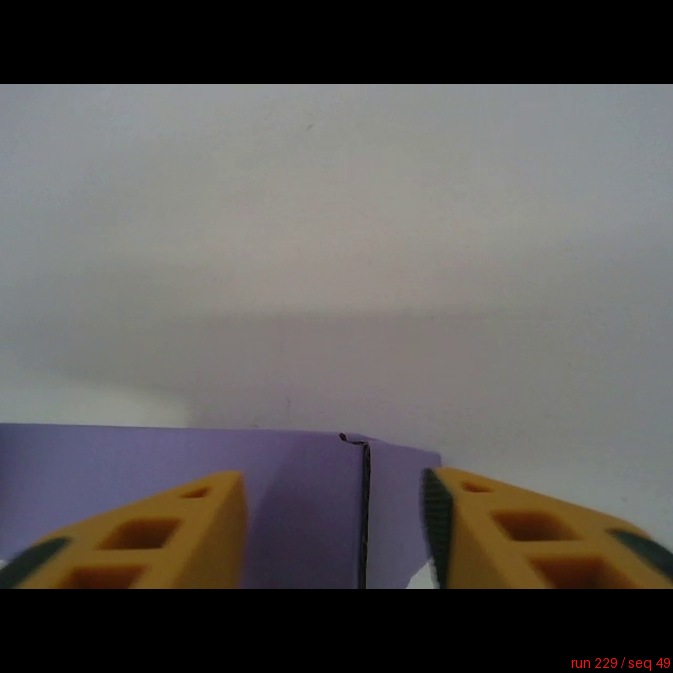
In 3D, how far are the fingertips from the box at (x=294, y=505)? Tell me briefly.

Measured at the fingertips, my distance to the box at (x=294, y=505) is 1.1 centimeters.

